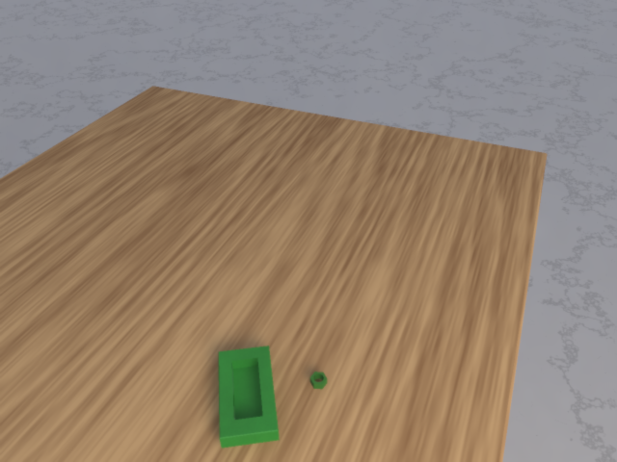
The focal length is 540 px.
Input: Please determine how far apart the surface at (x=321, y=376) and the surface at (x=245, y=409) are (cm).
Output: 5.3 centimetres
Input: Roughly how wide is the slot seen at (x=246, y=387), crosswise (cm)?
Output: 1.7 centimetres
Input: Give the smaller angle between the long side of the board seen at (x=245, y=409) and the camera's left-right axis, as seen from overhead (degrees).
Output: 82 deg
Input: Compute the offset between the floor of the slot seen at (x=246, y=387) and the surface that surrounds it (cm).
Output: 0.8 centimetres
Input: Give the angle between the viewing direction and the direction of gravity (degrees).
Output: 53 deg
